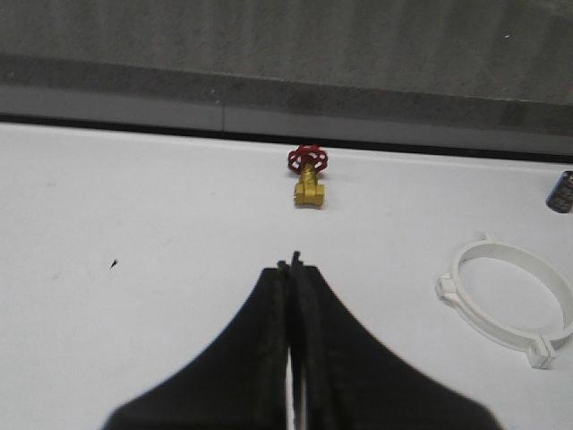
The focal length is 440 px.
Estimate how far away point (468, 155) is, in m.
0.64
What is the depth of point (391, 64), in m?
0.63
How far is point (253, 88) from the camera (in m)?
0.56
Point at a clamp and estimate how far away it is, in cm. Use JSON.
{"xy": [538, 345], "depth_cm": 38.6}
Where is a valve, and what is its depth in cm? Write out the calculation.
Location: (307, 160)
Edge pixels: (307, 145), (307, 203)
Apparent size = 203 - 145 = 58 px
Real size ~ 7.4 cm
Depth = focal length * real size / apparent size = 440 * 7.4 / 58 = 56.1 cm
